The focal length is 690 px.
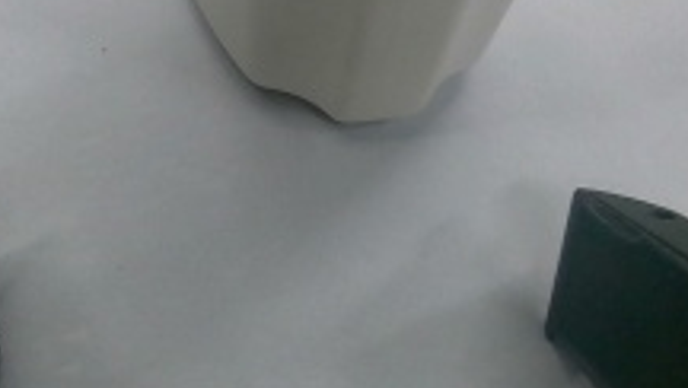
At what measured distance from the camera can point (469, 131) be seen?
124mm

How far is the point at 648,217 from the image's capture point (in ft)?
0.289

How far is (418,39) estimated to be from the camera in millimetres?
102

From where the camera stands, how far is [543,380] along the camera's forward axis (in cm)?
10.7

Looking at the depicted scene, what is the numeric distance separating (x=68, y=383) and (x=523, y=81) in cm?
9.3

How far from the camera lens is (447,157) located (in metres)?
0.121

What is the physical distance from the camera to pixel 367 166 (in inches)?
4.63

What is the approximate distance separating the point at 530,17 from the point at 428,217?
0.048 meters

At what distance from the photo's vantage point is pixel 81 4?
122 mm

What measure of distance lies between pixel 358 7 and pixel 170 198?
4.1 cm

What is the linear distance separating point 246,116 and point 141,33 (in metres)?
0.026

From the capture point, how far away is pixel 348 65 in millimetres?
106

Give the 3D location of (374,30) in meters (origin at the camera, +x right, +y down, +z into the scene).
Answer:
(0.004, -0.023, 0.099)

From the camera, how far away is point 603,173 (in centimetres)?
12.6

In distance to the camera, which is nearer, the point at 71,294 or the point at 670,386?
the point at 670,386

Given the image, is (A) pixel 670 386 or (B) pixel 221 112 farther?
(B) pixel 221 112

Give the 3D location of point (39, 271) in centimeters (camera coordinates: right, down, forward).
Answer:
(-4.6, 1.2, 9.9)

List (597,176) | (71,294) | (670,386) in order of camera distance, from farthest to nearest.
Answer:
(597,176), (71,294), (670,386)

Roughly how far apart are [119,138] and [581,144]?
7.9 centimetres

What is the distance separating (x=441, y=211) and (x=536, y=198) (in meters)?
0.016

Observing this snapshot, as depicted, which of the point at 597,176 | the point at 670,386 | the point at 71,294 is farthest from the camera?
the point at 597,176

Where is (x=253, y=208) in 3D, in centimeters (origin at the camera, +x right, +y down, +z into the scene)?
(-1.5, 0.2, 11.1)
